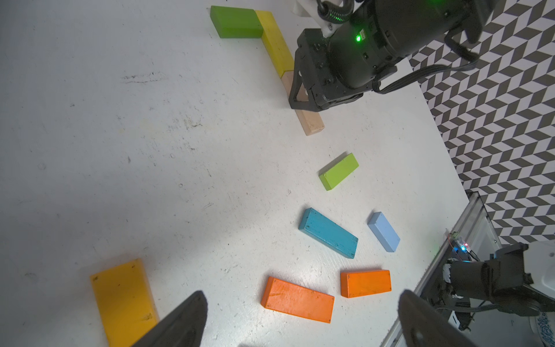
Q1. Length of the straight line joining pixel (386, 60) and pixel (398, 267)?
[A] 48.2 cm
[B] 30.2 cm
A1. B

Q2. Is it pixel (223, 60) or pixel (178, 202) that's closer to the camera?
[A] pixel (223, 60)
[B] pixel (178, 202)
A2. B

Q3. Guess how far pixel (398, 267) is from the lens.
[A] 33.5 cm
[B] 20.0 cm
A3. A

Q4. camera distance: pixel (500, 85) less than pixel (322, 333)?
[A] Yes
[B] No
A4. B

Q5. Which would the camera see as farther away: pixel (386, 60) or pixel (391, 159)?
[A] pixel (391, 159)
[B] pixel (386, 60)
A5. A

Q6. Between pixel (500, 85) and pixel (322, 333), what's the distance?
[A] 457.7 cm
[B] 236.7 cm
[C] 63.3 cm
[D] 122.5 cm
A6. C

